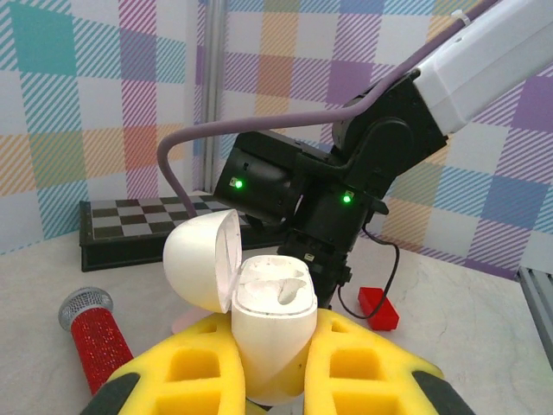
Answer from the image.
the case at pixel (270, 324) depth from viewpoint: 7 centimeters
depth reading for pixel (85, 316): 33 centimeters
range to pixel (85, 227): 51 centimeters
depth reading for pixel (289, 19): 73 centimeters
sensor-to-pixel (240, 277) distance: 8 centimeters
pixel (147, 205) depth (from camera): 62 centimeters
